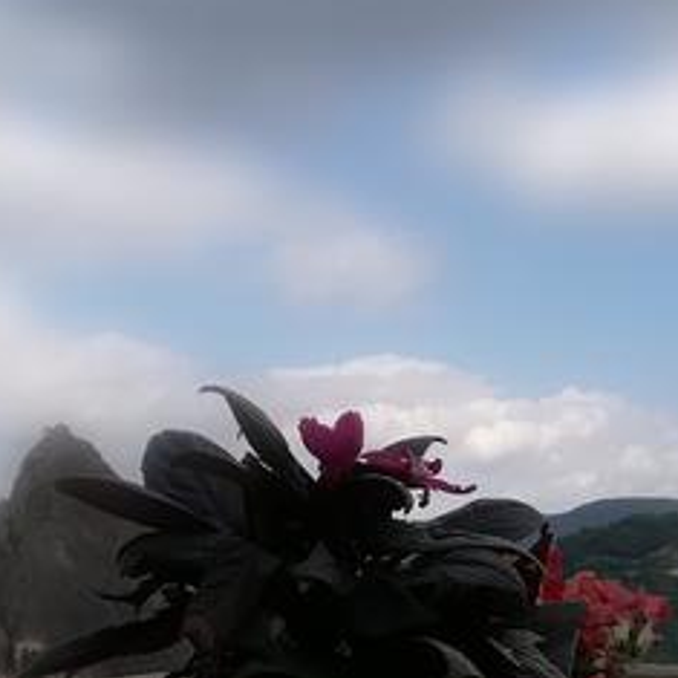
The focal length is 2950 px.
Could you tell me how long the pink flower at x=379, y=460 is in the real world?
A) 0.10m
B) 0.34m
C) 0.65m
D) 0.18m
A) 0.10m
